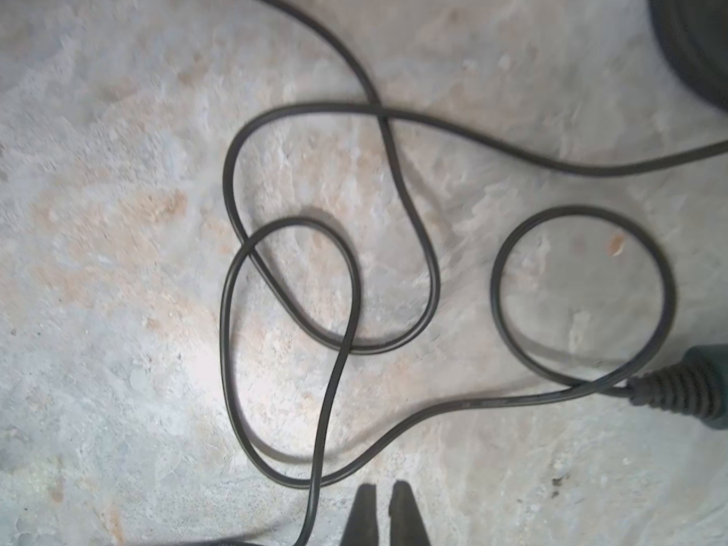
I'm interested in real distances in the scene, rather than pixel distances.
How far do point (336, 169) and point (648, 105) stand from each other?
0.480ft

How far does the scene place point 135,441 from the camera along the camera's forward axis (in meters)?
0.212

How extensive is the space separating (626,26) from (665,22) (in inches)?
0.57

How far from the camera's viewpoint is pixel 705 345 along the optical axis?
16.2 centimetres

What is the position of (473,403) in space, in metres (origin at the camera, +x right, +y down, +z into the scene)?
(0.056, 0.062, 0.176)

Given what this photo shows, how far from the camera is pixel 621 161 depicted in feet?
0.536

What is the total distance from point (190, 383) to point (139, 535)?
0.099 metres

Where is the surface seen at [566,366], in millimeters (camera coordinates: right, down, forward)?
(102, 44, 173)

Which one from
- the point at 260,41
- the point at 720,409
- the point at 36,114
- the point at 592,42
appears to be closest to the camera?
the point at 720,409

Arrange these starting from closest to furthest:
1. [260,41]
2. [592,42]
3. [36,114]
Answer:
[592,42] → [260,41] → [36,114]

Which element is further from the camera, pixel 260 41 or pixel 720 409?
pixel 260 41

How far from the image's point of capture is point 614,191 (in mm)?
165

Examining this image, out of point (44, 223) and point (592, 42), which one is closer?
point (592, 42)

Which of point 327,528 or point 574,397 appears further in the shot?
point 327,528

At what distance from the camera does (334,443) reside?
19.4cm

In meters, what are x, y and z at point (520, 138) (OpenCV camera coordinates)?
(0.074, -0.058, 0.170)

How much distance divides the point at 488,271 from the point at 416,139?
0.229 feet

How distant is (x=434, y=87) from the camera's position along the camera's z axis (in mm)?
174

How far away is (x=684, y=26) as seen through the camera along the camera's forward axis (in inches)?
5.77

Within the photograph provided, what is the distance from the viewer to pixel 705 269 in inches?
6.31

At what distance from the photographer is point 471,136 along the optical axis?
0.558ft

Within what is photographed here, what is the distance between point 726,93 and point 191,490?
321 millimetres

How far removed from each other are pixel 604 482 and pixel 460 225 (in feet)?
0.472
